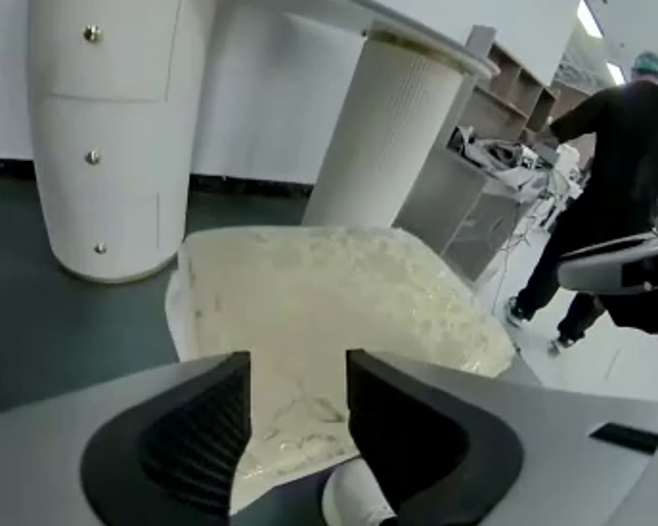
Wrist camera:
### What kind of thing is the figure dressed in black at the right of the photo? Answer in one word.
Person

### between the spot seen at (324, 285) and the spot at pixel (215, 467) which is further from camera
The spot seen at (324, 285)

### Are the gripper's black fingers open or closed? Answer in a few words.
They are open.

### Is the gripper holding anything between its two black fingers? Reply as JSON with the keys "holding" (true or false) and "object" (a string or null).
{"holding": false, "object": null}

